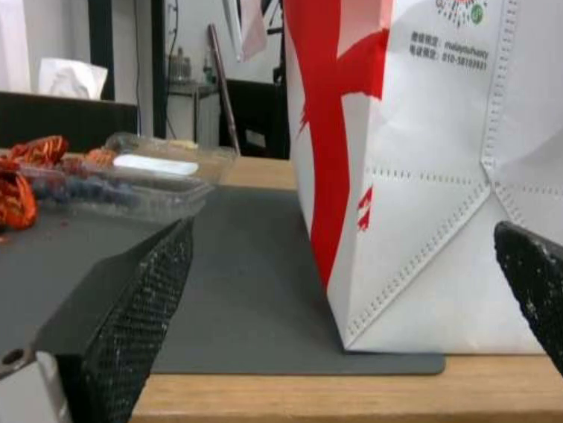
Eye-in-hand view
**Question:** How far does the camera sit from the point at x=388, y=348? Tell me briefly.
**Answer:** The point at x=388, y=348 has a depth from the camera of 24.2 centimeters.

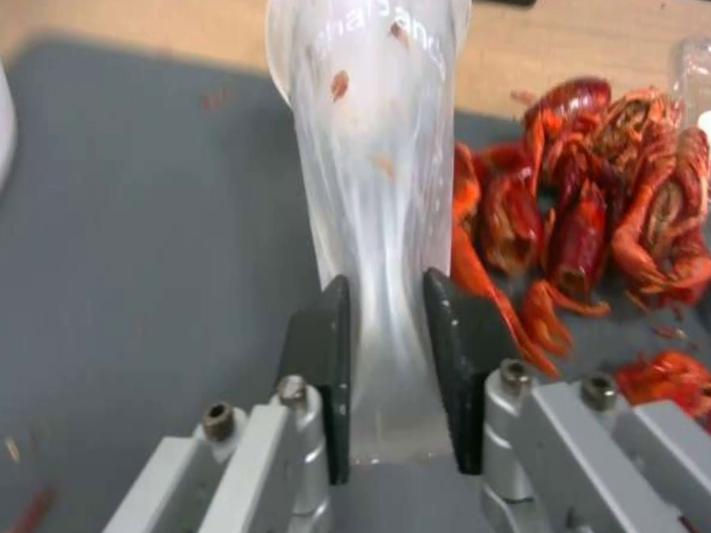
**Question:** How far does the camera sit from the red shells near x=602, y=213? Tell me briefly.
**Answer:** The red shells near x=602, y=213 has a depth from the camera of 18.8 centimeters.

